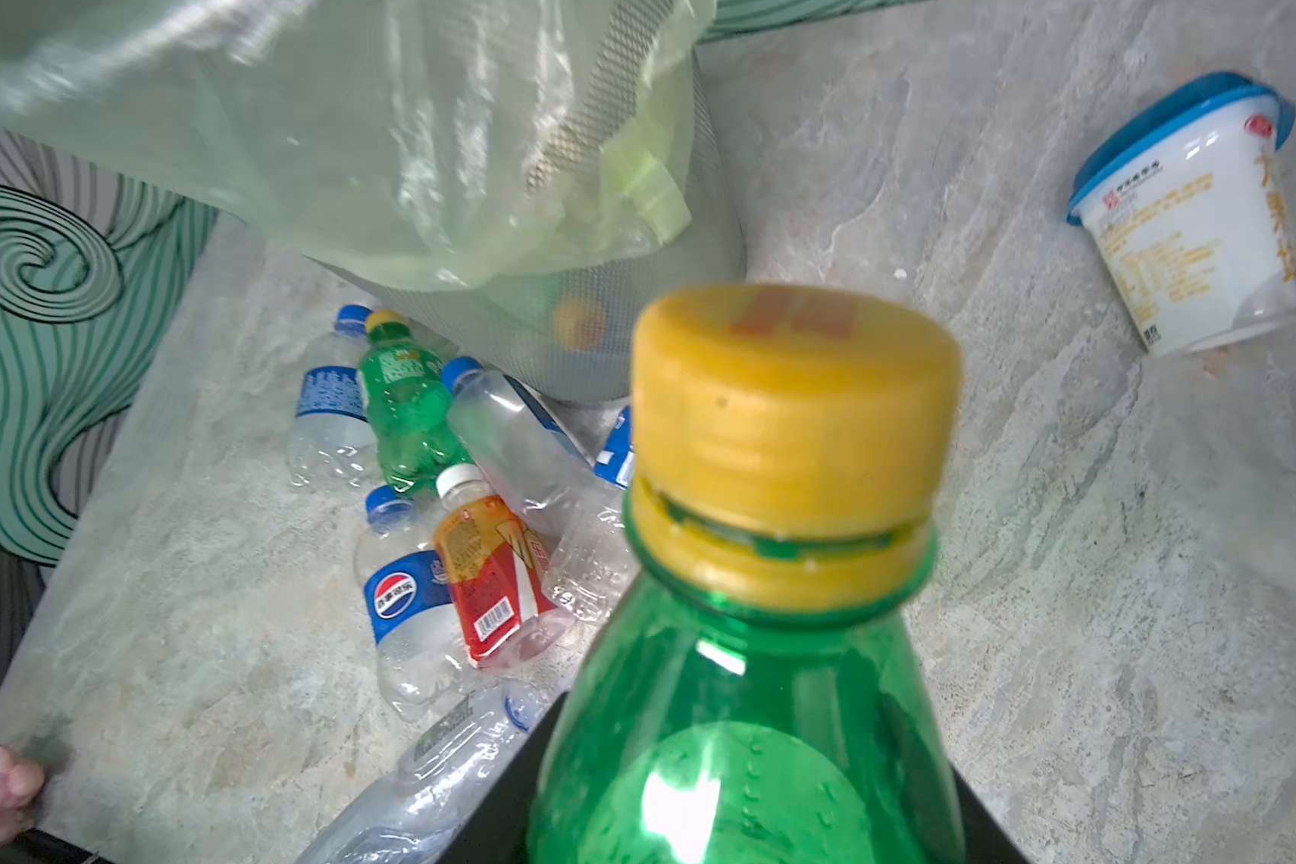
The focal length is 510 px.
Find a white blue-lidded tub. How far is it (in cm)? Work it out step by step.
Pixel: (1178, 203)
Endpoints: (1147, 109), (1280, 325)
Span in the image = sqrt((1280 - 1147)**2 + (325 - 109)**2) = 254 px
Physical span ~ 12.0 cm
Depth = focal length * physical span / span in the image = 510 * 12.0 / 254 = 24.1 cm
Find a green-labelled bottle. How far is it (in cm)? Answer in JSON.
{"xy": [410, 402], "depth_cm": 38.0}
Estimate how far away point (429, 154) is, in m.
0.149
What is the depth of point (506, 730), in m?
0.294
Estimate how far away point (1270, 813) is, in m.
0.232
